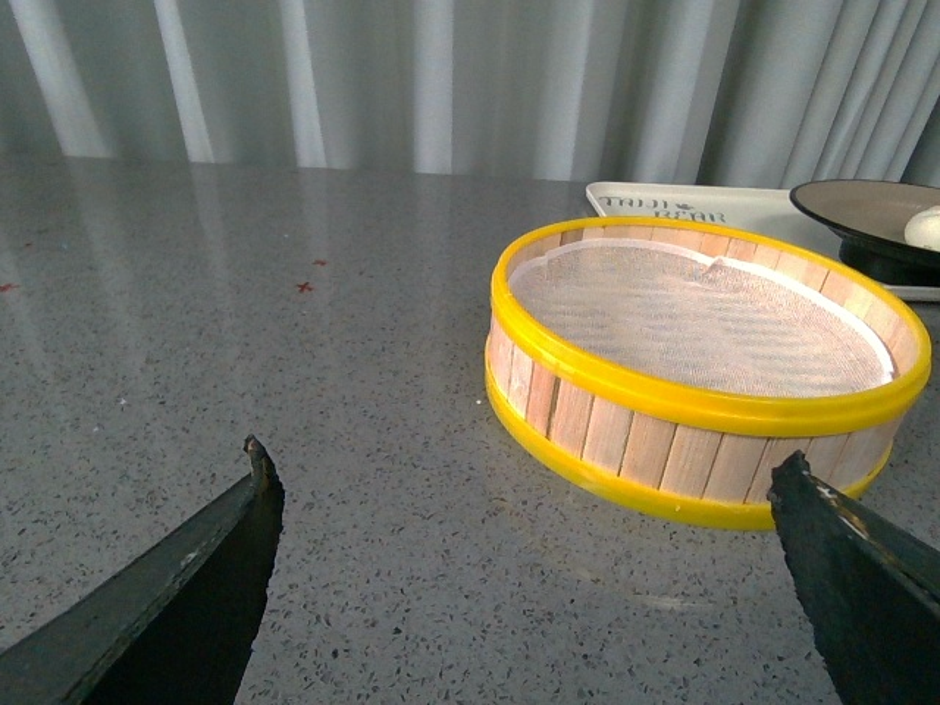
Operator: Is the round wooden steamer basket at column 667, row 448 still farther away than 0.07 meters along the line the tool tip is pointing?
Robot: Yes
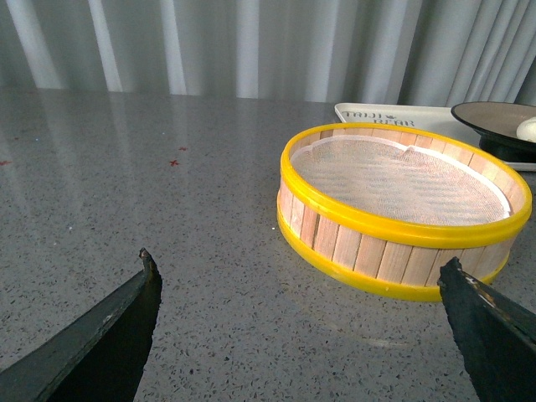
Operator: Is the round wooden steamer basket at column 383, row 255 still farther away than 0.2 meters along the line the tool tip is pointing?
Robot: No
